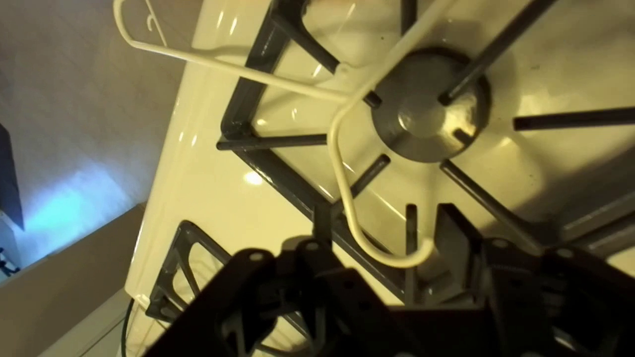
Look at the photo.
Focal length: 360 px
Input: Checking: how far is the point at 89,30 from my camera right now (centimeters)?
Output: 168.6 cm
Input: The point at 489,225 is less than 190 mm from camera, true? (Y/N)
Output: N
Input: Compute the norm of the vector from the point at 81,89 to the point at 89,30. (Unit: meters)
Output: 0.391 m
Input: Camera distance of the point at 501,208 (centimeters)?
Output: 19.8 cm
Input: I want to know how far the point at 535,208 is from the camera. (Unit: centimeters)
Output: 24.0 cm
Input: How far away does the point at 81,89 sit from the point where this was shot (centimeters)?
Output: 194.5 cm
